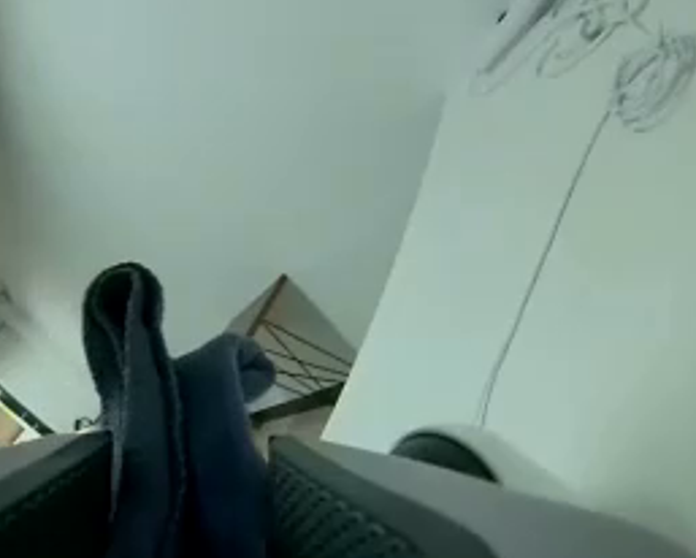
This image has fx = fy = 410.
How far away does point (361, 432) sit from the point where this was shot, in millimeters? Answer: roughly 415 mm
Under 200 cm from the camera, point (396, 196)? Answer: yes
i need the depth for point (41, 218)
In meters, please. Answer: roughly 1.952 m
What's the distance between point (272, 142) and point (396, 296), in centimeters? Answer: roughly 82.5 cm
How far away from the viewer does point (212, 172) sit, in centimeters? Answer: roughly 134.3 cm
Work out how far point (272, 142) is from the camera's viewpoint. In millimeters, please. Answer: roughly 1200 mm
